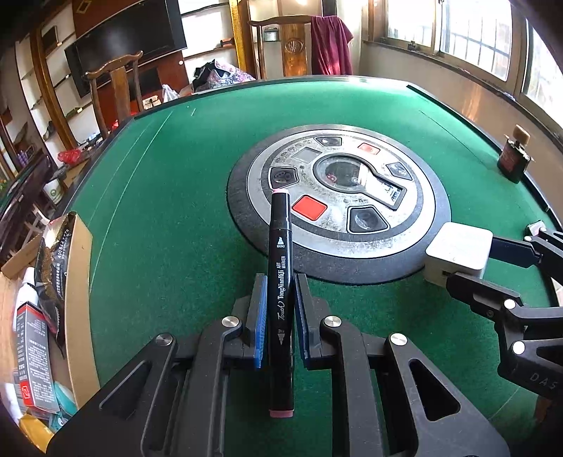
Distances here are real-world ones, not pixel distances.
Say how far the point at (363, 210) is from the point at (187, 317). Approx. 15.9 centimetres.
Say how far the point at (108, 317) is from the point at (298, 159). Approx. 23.9 centimetres.
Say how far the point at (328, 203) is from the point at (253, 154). Approx. 11.3 centimetres.
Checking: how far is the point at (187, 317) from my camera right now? Approx. 13.0 centimetres.
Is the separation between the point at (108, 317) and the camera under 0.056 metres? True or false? False.
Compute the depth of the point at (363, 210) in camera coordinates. Approx. 17.3 centimetres.
